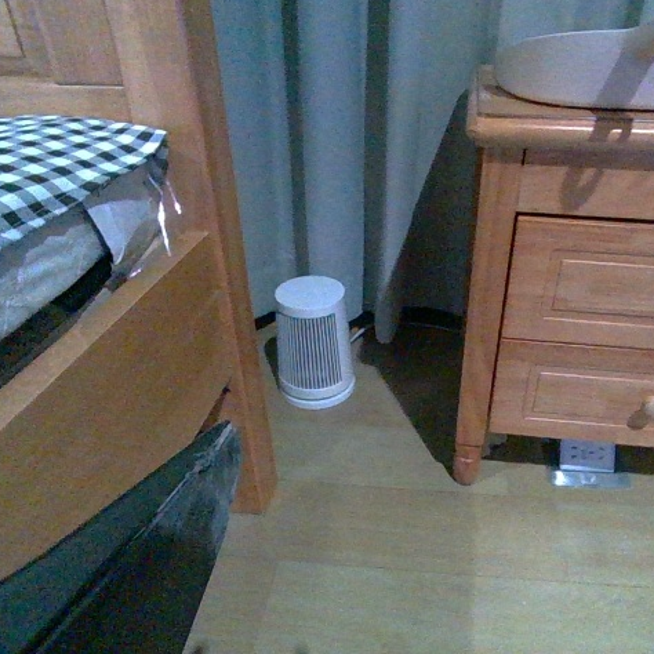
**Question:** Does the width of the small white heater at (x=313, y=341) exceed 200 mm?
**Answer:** No.

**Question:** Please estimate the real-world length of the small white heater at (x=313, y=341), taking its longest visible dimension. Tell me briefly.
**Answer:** Around 218 mm, longest side.

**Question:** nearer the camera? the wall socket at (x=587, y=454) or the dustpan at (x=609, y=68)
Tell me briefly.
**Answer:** That would be the dustpan.

